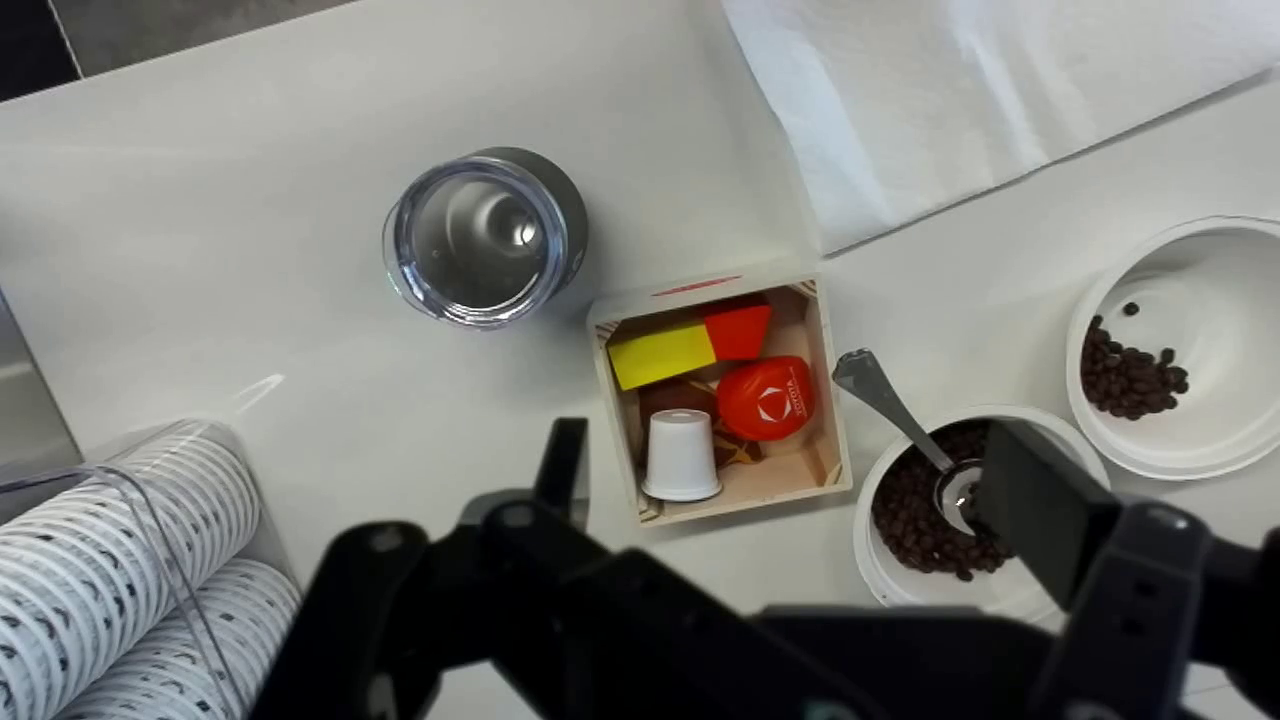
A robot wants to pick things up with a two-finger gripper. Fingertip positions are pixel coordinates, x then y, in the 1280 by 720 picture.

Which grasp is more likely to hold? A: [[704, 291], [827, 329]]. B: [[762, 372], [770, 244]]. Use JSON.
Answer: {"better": "B", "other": "finger_hits_object"}

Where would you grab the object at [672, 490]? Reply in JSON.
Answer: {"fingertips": [[750, 380], [759, 248]]}

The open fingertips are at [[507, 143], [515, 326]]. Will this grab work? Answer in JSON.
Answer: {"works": true}

